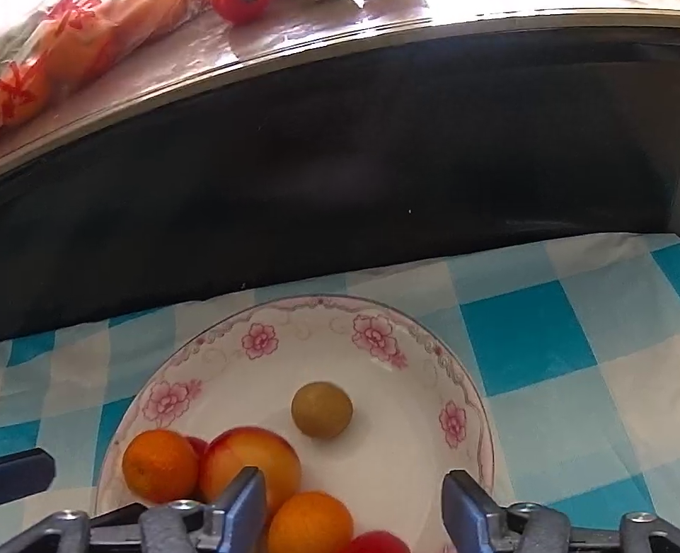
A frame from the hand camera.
> Which is farther away in this picture, point (x=37, y=232) or point (x=482, y=543)?
Point (x=37, y=232)
> What's the straight distance from point (x=116, y=149) over to point (x=482, y=543)?
22.9 cm
> How far off is point (x=89, y=454) from point (x=37, y=232)?
13.8 cm
> Camera distance of point (x=116, y=149)?
23.3 cm
